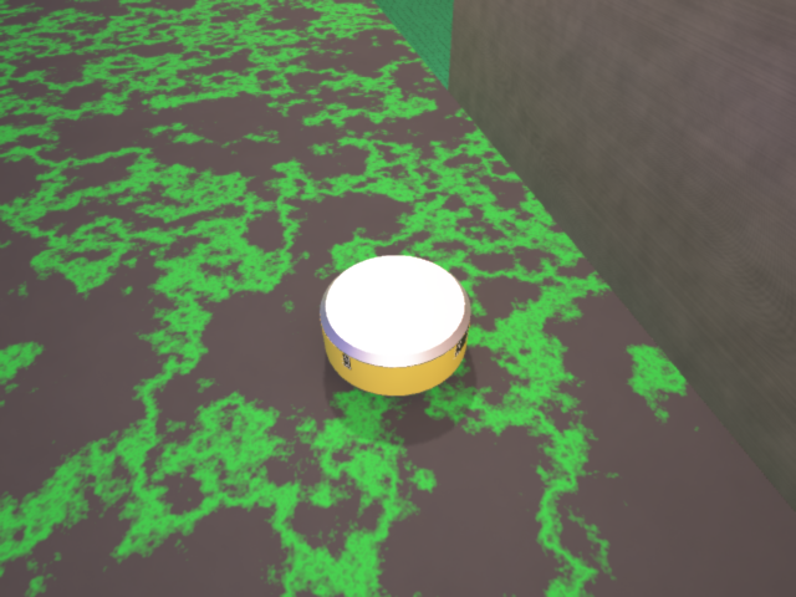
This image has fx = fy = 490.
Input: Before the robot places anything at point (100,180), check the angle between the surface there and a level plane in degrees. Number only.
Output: 0
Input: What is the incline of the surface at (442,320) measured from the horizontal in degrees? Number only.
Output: 0
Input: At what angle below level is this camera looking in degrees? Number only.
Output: 46
